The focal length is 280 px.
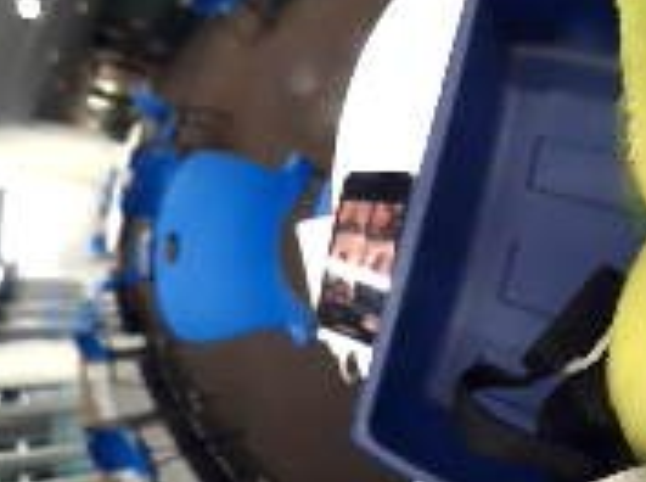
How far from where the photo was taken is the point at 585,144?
0.166 metres

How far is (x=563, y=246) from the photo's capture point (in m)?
0.177

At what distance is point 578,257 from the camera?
0.169m

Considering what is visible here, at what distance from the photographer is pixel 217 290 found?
0.577 m

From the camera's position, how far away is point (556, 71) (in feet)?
0.593

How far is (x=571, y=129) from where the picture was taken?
17.4 centimetres

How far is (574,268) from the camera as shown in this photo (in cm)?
16.9

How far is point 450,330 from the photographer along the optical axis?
224 millimetres
